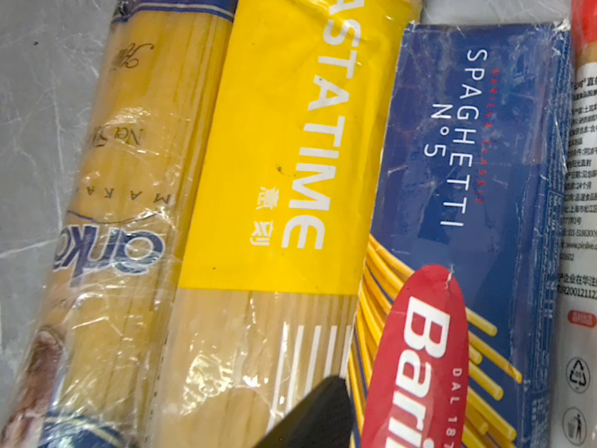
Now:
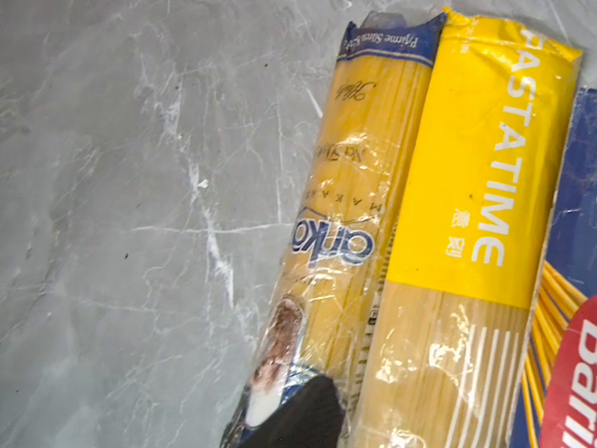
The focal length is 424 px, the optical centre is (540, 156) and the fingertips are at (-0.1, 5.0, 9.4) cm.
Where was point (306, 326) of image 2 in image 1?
[69, 361]
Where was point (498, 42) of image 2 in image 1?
out of view
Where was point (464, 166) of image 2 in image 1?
[271, 133]
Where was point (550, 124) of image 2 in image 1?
[380, 73]
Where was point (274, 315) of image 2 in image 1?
[28, 354]
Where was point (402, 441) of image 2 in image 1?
out of view
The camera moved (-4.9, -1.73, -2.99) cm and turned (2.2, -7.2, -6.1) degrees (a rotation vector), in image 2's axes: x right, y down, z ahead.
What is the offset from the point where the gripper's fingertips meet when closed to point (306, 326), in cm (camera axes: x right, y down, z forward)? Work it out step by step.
Match in image 1: (69, 361)
Lens distortion: small
With the camera's turn undone = (69, 361) rotated by (-2.2, 7.2, 6.1) degrees = (151, 312)
Parallax in x = 151 - 306 = -155 px
Pixels from centre = 151 - 540 = -389 px
Depth = (focal length * move right - pixels from centre * move ahead) / parallax = (424 * (-4.9) - (-389) * (-2.99)) / (-155) = (-2077.6 - 1163.11) / (-155) = -3240.71 / (-155) = 20.9 cm
Right of the camera: about -11.5 cm
Down from the camera: about 7.8 cm
From the fingertips = (right, down, depth) - fingertips = (-11.5, 7.8, 20.9) - (-0.1, 5.0, 9.4) = (-11.4, 2.8, 11.5) cm
Would the fingertips close on that exact spot? no
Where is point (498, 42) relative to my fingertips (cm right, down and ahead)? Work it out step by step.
Match in image 1: out of view, so can't triangulate
Estimated depth: about 24.1 cm
Right of the camera: about -2.4 cm
Down from the camera: about -6.1 cm
From the fingertips = (right, down, depth) - fingertips = (-2.4, -6.1, 24.1) - (-0.1, 5.0, 9.4) = (-2.3, -11.1, 14.7) cm
Would the fingertips close on that exact spot? no
